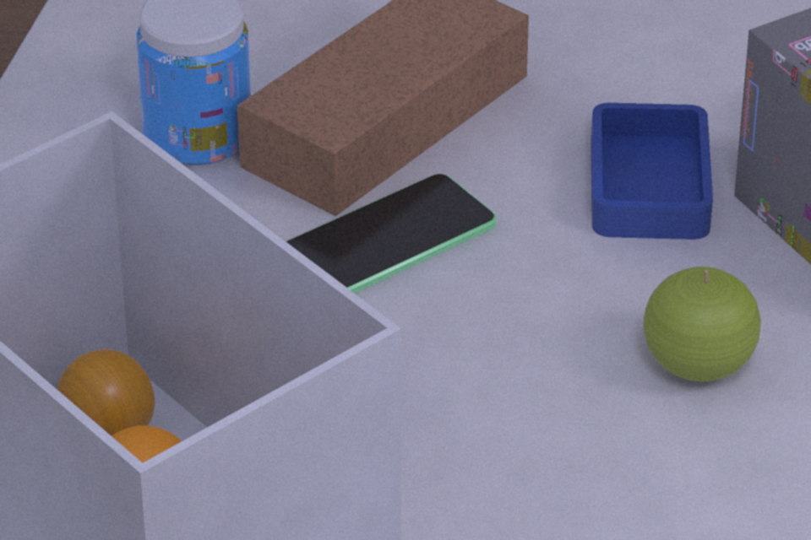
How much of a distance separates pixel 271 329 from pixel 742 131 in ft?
1.570

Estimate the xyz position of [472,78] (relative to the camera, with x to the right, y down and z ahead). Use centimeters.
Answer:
(5.3, -15.1, 235.9)

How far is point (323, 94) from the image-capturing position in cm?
230.3

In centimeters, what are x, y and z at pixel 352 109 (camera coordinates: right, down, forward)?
(-4.0, -12.3, 228.8)

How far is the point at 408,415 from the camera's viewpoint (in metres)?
2.107

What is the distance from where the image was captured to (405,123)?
230.8cm

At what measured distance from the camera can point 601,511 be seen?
2.031 metres

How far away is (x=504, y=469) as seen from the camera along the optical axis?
2064 millimetres

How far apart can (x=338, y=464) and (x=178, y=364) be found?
0.255m

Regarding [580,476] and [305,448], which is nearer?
[305,448]

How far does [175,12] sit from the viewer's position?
228.9cm

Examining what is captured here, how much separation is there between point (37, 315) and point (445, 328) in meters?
0.309

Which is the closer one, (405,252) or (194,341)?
(194,341)

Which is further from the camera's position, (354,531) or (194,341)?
(194,341)

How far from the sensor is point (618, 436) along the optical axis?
209.0 cm

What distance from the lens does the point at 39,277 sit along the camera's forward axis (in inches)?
80.34

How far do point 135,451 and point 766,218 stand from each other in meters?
0.571
